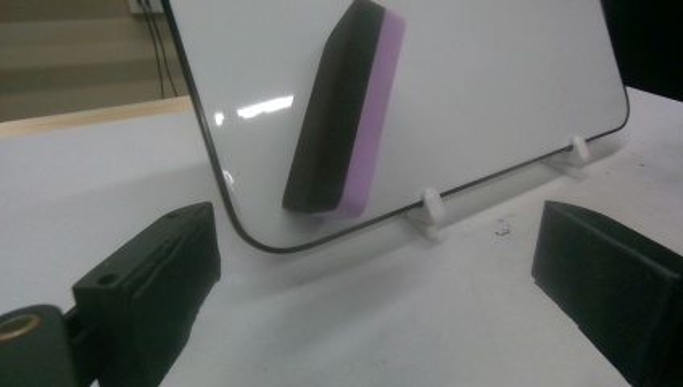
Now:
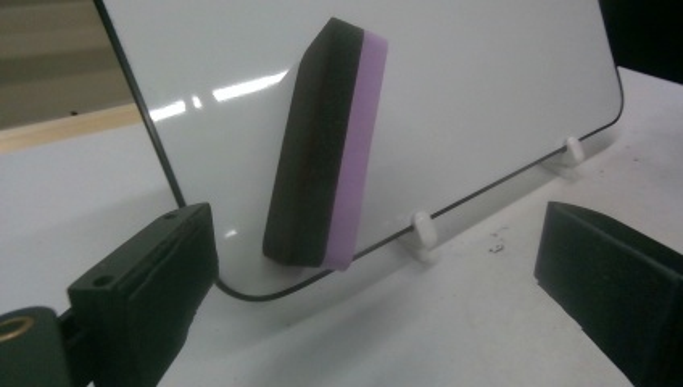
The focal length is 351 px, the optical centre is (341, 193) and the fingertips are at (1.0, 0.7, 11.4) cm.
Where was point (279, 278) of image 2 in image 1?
[296, 232]
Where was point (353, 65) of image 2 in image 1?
[373, 36]
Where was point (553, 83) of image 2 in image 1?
[559, 84]
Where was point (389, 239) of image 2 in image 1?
[398, 211]
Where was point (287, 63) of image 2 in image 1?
[314, 45]
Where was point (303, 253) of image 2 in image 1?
[319, 200]
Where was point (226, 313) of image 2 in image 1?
[246, 265]
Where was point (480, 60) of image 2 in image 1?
[490, 58]
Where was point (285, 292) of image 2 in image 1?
[302, 247]
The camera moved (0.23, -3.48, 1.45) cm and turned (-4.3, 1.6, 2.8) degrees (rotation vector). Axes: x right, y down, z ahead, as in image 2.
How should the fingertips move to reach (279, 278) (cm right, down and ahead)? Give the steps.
Match in image 1: (296, 232)
Lens distortion: small
With the camera's turn undone = (296, 232) rotated by (4.3, -1.6, -2.8) degrees = (288, 208)
Parallax in y = 208 − 278 = -70 px
Pixels from centre = 208 − 193 = 15 px
Depth = (focal length × move down − pixels from centre × move ahead) / parallax = (351 × (-3.48) − 15 × 1.45) / (-70) = (-1221.48 − 21.75) / (-70) = -1243.23 / (-70) = 17.8 cm
Right of the camera = (x − centre x) × depth / focal length = (279 − 341) × 17.8 / 351 = -3.1 cm
Down from the camera = (y − centre y) × depth / focal length = (278 − 193) × 17.8 / 351 = 4.3 cm
Offset = (right, down, depth) − fingertips = (-3.1, 4.3, 17.8) − (1.0, 0.7, 11.4) = (-4.1, 3.6, 6.4) cm
Between the fingers? no
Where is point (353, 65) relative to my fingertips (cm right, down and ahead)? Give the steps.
Match in image 1: (373, 36)
Lens distortion: small
With the camera's turn undone = (373, 36) rotated by (4.3, -1.6, -2.8) degrees = (356, 2)
Parallax in y = 2 − 65 = -63 px
Pixels from centre = 2 − 193 = -191 px
Depth = (focal length × move down − pixels from centre × move ahead) / parallax = (351 × (-3.48) − (-191) × 1.45) / (-63) = (-1221.48 − (-276.95)) / (-63) = -944.53 / (-63) = 15.0 cm
Right of the camera = (x − centre x) × depth / focal length = (353 − 341) × 15.0 / 351 = 0.5 cm
Down from the camera = (y − centre y) × depth / focal length = (65 − 193) × 15.0 / 351 = -5.5 cm
Offset = (right, down, depth) − fingertips = (0.5, -5.5, 15.0) − (1.0, 0.7, 11.4) = (-0.5, -6.2, 3.6) cm
Between the fingers? no
